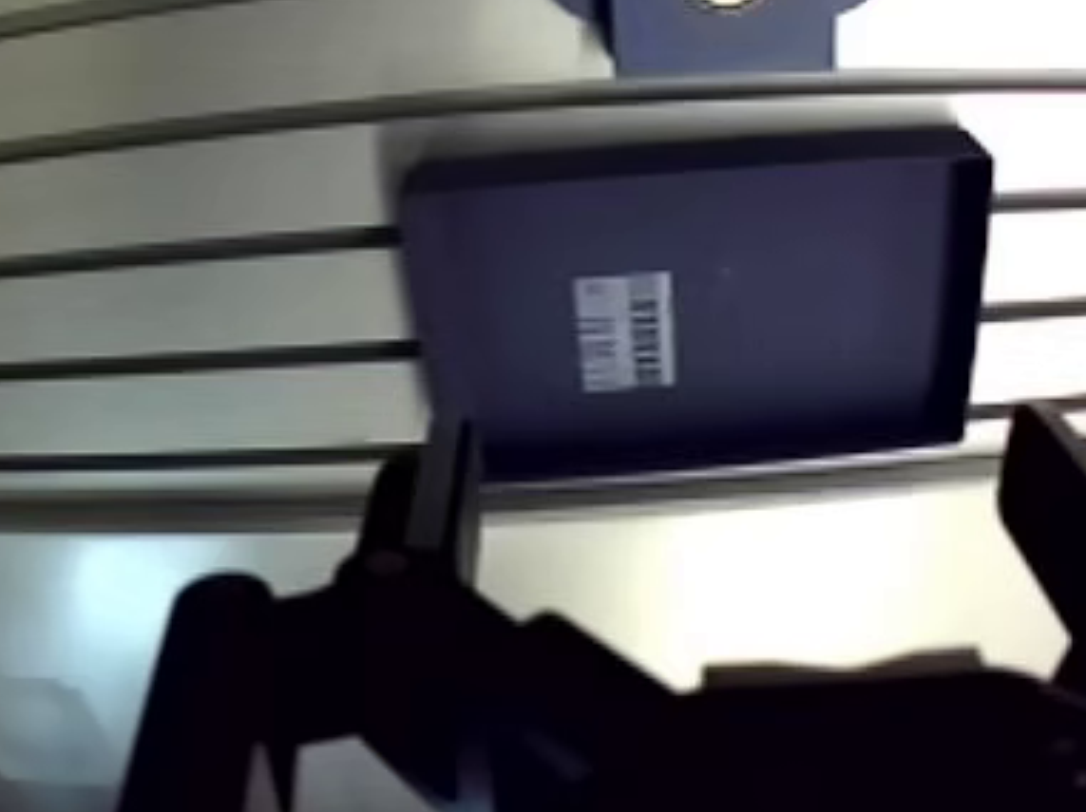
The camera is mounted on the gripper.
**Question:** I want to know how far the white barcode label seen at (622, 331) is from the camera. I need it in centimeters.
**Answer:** around 42.1 centimeters

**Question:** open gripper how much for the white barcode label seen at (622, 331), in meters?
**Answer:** around 0.036 meters

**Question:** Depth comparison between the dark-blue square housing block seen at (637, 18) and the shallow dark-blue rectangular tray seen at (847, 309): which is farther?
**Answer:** the shallow dark-blue rectangular tray

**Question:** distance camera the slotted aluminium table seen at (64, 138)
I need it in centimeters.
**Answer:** around 39.2 centimeters

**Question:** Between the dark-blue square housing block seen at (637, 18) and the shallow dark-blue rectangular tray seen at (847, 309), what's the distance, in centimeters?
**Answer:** around 14.8 centimeters

